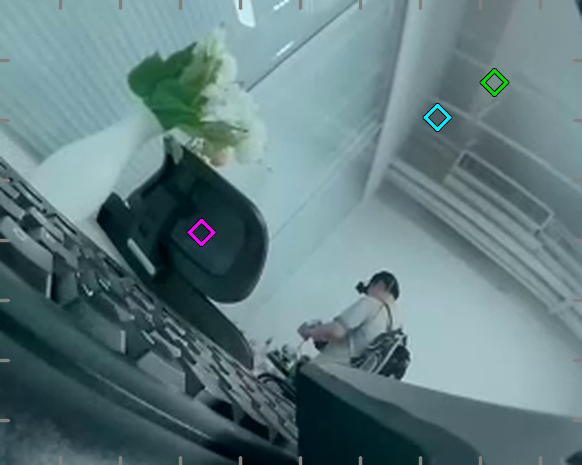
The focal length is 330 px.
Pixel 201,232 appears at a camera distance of 52 cm.
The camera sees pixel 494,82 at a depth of 212 cm.
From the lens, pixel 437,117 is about 263 cm away.
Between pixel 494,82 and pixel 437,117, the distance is 57 cm.
